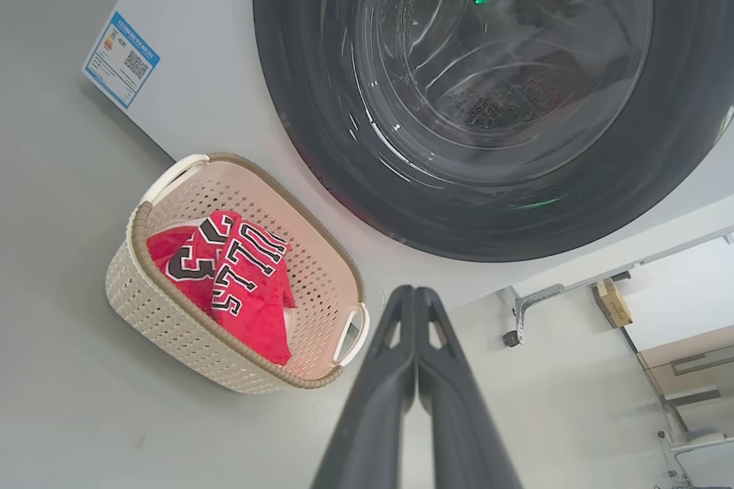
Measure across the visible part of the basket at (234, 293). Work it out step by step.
Physical span ≈ 23.9 cm
Endpoints: (179, 360), (305, 208)
Span in pixels = √((305 − 179)² + (360 − 208)²) = 197 px
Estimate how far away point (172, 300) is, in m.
0.367
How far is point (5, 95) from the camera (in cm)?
36.6
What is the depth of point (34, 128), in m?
0.384
